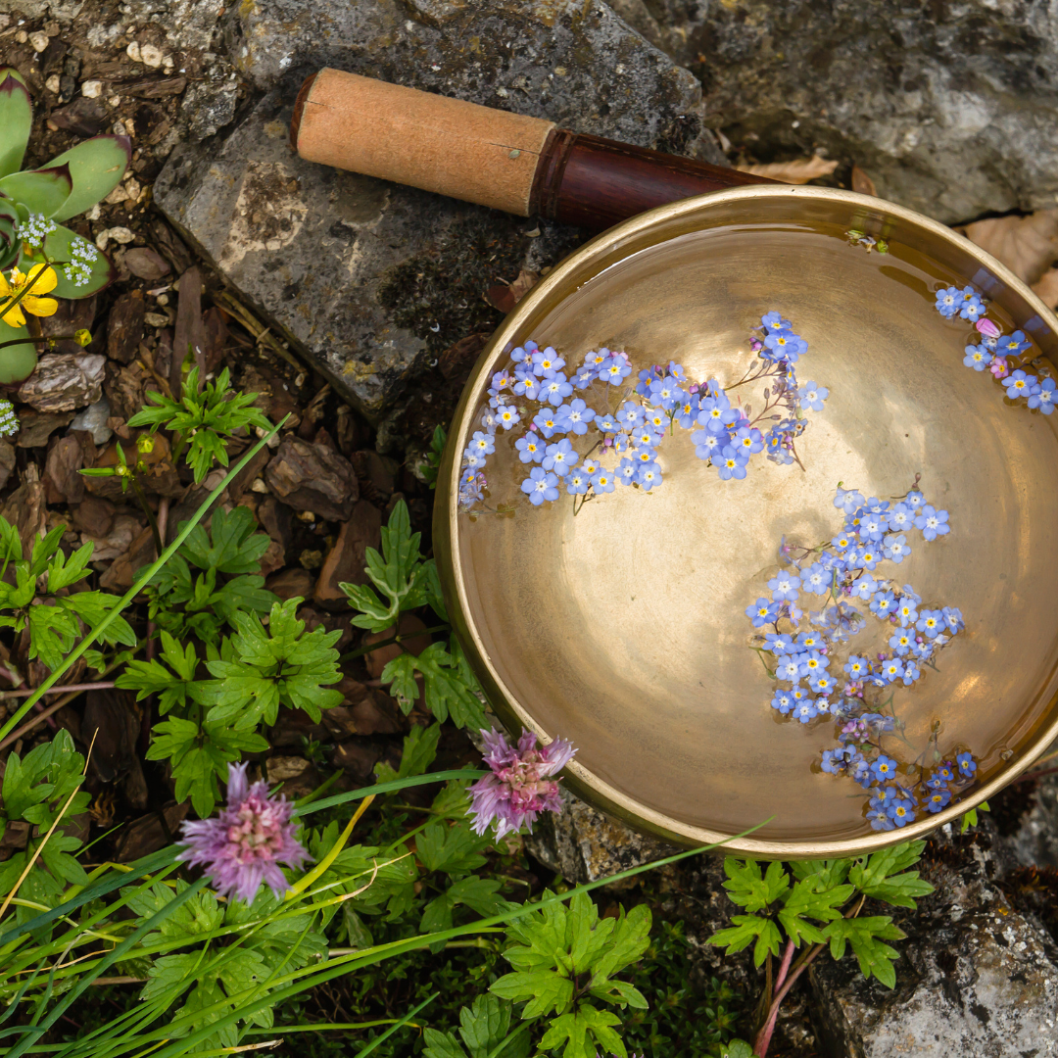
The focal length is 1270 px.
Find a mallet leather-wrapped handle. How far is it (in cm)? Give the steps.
Location: (489, 154)
Edge pixels: (294, 116), (759, 183)
Apparent span = sqrt((759 - 294)^2 + (183 - 116)^2) = 470 px
Actual span: about 12.4 cm
Depth = focal length * actual span / apparent span = 1270 * 12.4 / 470 = 33.5 cm
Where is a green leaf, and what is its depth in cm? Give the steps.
Location: (536, 991)
Edge pixels: (489, 986), (572, 994)
Apparent span = sqrt((572 - 489)^2 + (994 - 986)^2) = 83 px
Actual span: about 2.1 cm
Depth = focal length * actual span / apparent span = 1270 * 2.1 / 83 = 32.1 cm
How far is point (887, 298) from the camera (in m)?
0.338
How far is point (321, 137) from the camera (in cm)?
33.5
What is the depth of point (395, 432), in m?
0.372
